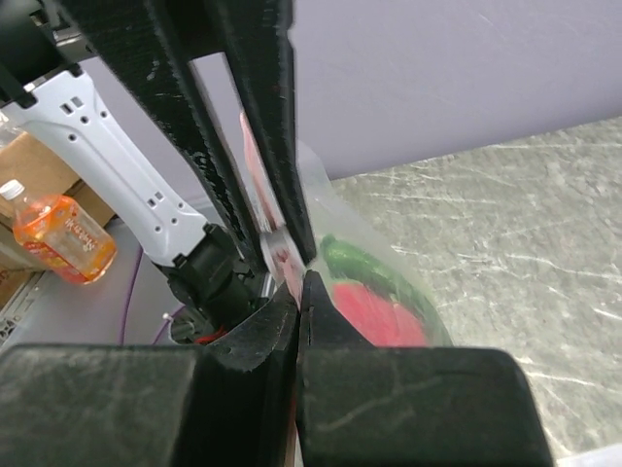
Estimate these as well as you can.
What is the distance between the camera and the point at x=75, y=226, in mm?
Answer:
about 642 mm
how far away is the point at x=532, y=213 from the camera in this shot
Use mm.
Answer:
about 481 mm
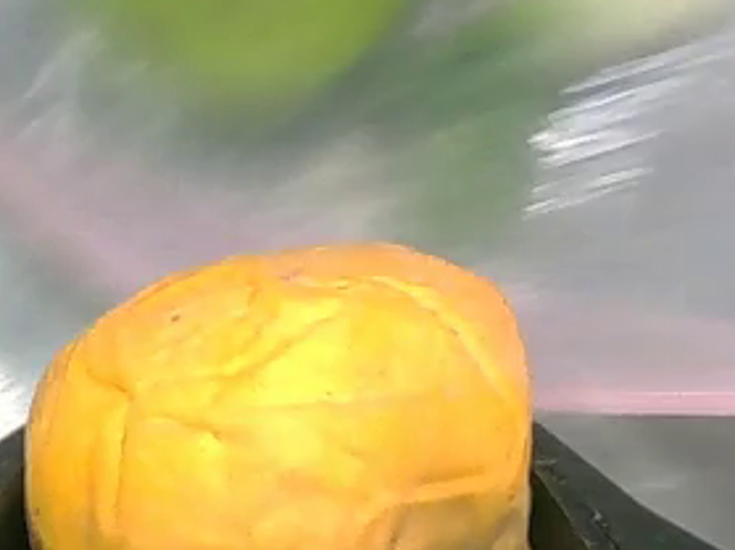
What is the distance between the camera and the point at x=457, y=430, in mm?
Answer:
about 105 mm
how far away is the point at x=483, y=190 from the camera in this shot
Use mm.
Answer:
about 264 mm
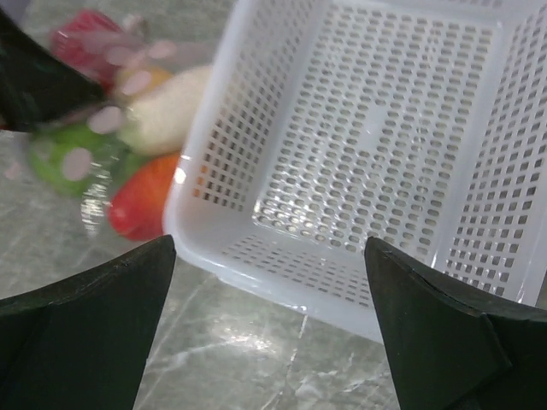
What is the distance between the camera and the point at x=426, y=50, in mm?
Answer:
about 348 mm
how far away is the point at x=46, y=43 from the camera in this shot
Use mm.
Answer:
about 455 mm
